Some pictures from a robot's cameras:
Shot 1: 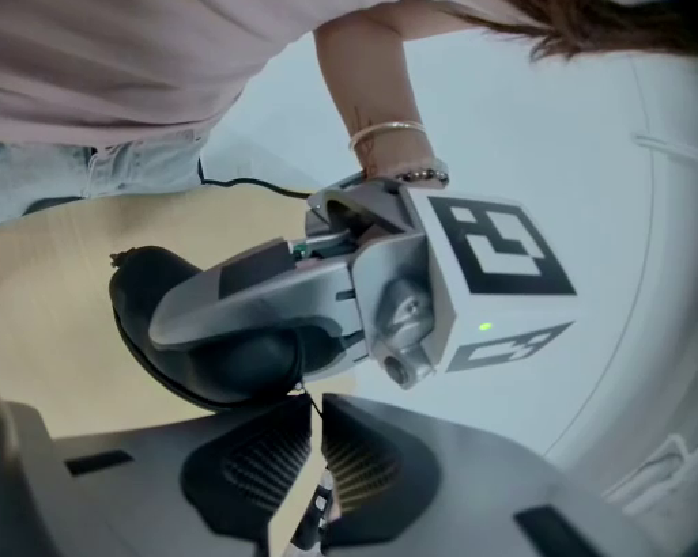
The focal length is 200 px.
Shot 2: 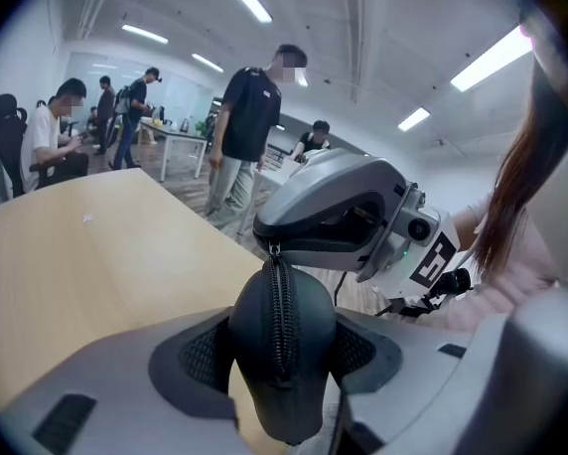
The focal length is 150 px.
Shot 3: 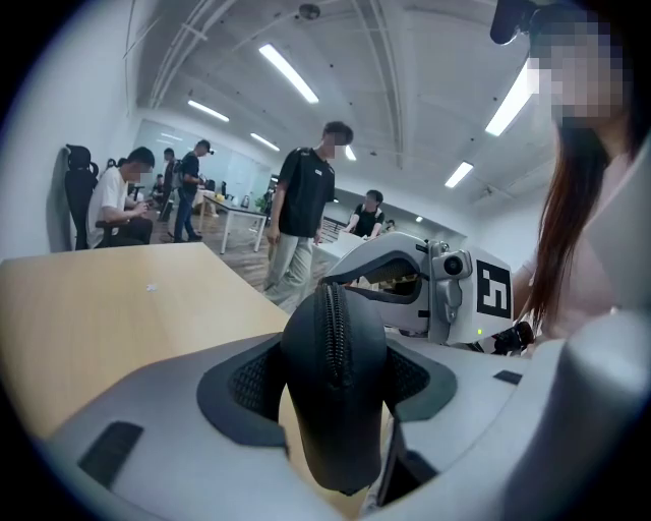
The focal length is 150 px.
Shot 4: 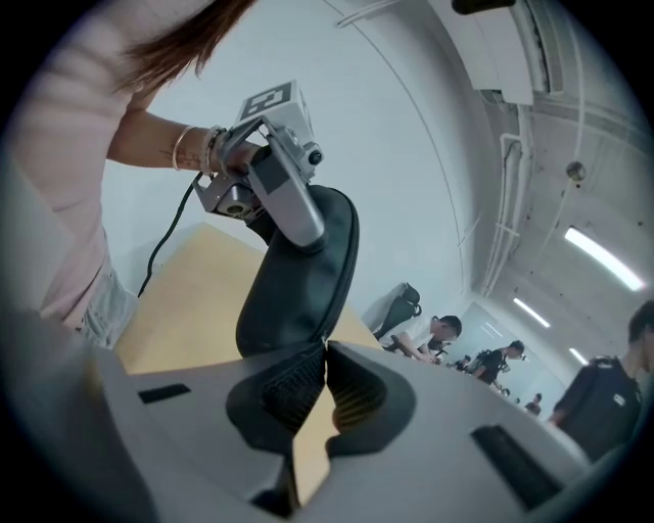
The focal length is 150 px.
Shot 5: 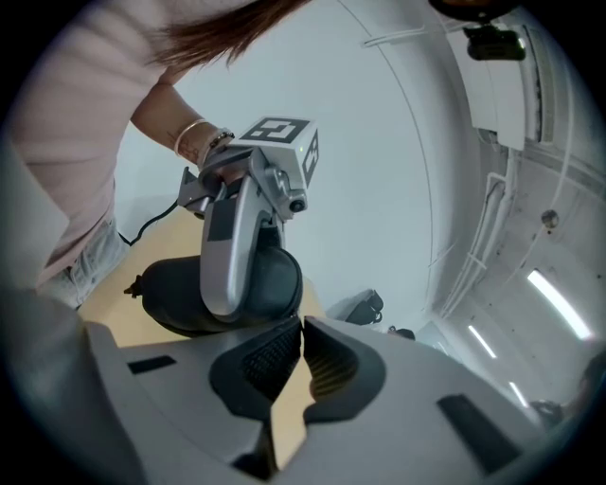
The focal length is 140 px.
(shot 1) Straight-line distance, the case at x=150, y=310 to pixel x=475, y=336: 147 mm.
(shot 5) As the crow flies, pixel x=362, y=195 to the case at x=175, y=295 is 1062 mm.
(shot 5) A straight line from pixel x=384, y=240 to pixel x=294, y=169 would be 1327 mm long.
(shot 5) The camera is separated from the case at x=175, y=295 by 99 mm.
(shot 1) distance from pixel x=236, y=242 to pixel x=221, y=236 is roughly 34 mm
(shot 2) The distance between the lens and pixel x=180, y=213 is 458 mm.
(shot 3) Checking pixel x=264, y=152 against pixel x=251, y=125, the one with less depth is pixel x=251, y=125.
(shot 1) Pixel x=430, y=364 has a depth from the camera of 88 mm.
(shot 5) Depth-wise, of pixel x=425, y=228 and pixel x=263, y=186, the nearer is pixel x=263, y=186.
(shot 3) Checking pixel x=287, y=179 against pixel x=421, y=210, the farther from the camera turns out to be pixel x=421, y=210.
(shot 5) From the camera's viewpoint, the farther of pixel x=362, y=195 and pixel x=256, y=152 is pixel x=362, y=195.
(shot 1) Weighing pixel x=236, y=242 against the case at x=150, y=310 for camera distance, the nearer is the case at x=150, y=310.
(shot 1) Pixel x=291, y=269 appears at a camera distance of 76 mm.
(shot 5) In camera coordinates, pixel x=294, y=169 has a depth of 132 mm.
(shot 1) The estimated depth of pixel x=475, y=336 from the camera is 66 mm.
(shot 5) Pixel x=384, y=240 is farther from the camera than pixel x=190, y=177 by 1079 mm.
